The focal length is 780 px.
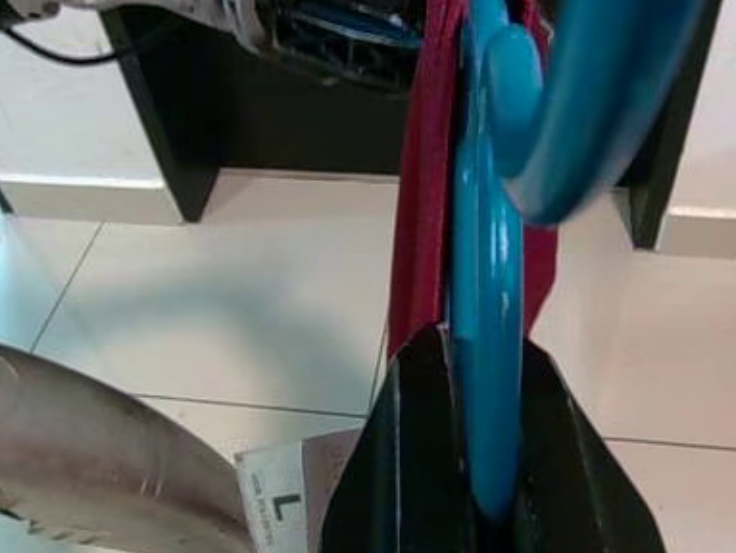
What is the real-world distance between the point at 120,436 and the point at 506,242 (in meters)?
0.436

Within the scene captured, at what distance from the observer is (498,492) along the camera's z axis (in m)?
0.070

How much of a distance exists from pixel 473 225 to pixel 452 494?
25 mm

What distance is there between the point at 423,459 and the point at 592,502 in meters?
0.015

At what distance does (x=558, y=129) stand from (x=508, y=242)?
0.044ft

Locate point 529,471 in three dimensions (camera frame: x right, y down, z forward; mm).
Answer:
(15, 17, 71)

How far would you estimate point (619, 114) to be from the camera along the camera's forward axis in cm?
6.1

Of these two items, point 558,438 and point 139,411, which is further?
point 139,411

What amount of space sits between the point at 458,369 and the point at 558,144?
2.5cm

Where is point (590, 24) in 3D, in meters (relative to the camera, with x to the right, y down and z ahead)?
(0.017, -0.019, 0.059)

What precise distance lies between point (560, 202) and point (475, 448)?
0.023 meters

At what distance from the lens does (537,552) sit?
6.5 cm

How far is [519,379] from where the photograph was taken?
0.239ft

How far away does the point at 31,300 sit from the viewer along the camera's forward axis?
126.0 centimetres

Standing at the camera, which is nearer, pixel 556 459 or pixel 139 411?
pixel 556 459

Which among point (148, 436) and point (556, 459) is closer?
point (556, 459)

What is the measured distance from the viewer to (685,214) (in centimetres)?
114.0

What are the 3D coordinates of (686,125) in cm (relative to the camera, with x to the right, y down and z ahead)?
(41.8, -19.8, 100.4)

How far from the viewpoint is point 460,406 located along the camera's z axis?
7.6cm

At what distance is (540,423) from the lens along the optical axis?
0.247ft

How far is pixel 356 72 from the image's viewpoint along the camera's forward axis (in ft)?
1.046
